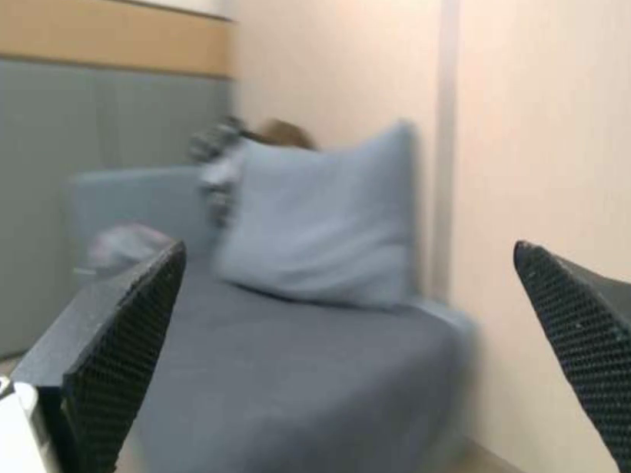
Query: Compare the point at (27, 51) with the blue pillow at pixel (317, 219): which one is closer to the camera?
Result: blue pillow at pixel (317, 219)
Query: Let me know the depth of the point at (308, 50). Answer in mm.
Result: 1392
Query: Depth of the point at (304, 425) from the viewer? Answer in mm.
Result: 619
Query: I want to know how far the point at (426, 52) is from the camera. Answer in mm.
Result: 1002
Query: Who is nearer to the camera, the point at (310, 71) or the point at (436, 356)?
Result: point at (436, 356)
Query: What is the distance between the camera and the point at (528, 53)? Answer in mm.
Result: 805
